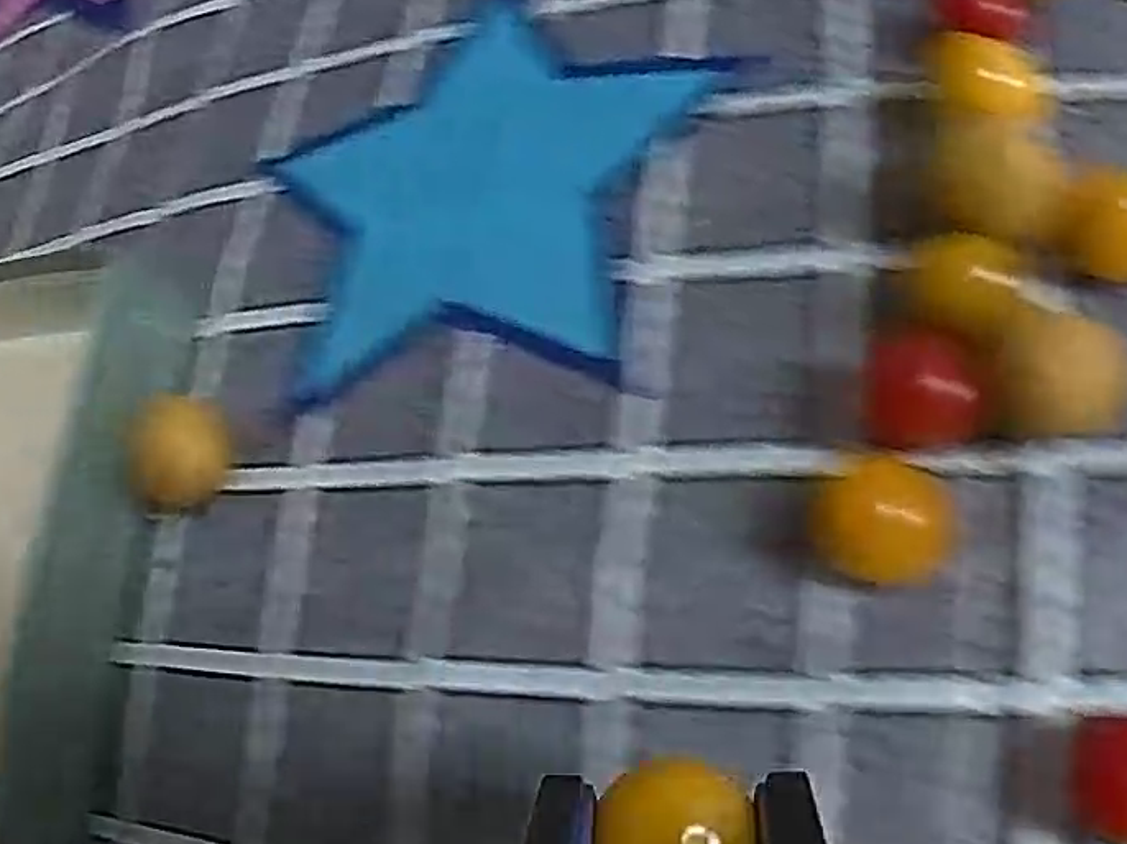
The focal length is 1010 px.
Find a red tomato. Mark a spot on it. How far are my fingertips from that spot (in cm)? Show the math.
Where the fingertips would meet: at (676, 831), depth ≈ 12.9 cm
Red tomato: at (924, 386), depth ≈ 16.4 cm
Ahead = object depth − fingertip depth = 16.4 − 12.9 = 3.5 cm
Right of the fingertips ≈ 4.2 cm
Down from the fingertips ≈ -6.4 cm
Straight-line distance = √(ahead² + right² + down²) = √(3.5² + 4.2² + (-6.4)²) = 8.4 cm
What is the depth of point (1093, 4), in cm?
19.3
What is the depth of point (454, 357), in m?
0.213
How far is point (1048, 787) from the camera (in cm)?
15.8
